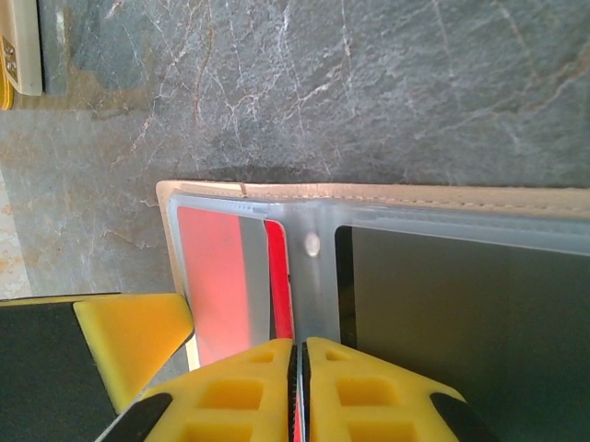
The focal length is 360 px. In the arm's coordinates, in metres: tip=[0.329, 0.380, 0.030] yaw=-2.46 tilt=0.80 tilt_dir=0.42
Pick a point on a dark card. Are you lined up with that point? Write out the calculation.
Dark card: at (461, 322)
Going straight down, the gripper lands at: (325, 337)
Error right in the picture ≈ 0.037 m
Error up in the picture ≈ 0.022 m
Picture right, in the arm's axes = (cos(yaw), sin(yaw)) = (cos(-2.46), sin(-2.46)) = (-0.777, -0.630)
Picture up, in the arm's axes = (-sin(yaw), cos(yaw)) = (0.630, -0.777)
Move = error right * picture right + error up * picture up = 0.037 * (-0.777, -0.630) + 0.022 * (0.630, -0.777) = (-0.015, -0.040) m
Target = tip + move = (0.329, 0.380) + (-0.015, -0.040) = (0.314, 0.340) m
Length of the move = sqrt((-0.015)^2 + (-0.040)^2) = 0.043 m
Lined up (within 0.02 m)? 0.043 >= 0.02, so no
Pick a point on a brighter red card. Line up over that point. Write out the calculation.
Brighter red card: at (277, 277)
Going straight down, the gripper lands at: (325, 337)
Error right in the picture ≈ -0.010 m
Error up in the picture ≈ 0.017 m
Picture right, in the arm's axes = (cos(yaw), sin(yaw)) = (cos(-2.46), sin(-2.46)) = (-0.777, -0.630)
Picture up, in the arm's axes = (-sin(yaw), cos(yaw)) = (0.630, -0.777)
Move = error right * picture right + error up * picture up = -0.010 * (-0.777, -0.630) + 0.017 * (0.630, -0.777) = (0.018, -0.007) m
Target = tip + move = (0.329, 0.380) + (0.018, -0.007) = (0.347, 0.373) m
Length of the move = sqrt(0.018^2 + (-0.007)^2) = 0.019 m
Lined up before the move (within 0.02 m)? 0.019 < 0.02, so yes
